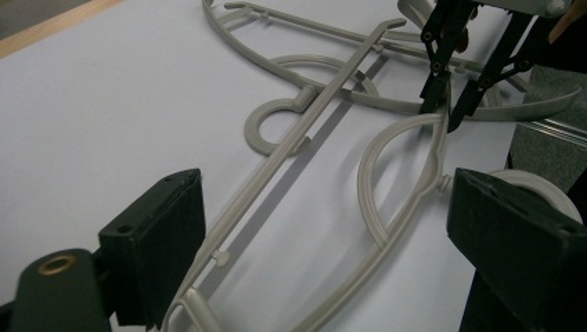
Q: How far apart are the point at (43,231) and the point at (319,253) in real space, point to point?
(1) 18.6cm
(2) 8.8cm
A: 1
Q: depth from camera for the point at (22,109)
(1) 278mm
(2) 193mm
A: 1
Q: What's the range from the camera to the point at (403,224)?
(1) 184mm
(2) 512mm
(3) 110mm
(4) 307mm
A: 1
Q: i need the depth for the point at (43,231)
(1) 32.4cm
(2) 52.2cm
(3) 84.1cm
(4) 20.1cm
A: 4
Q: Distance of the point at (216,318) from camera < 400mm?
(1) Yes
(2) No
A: 1
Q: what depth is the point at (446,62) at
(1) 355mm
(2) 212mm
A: 2
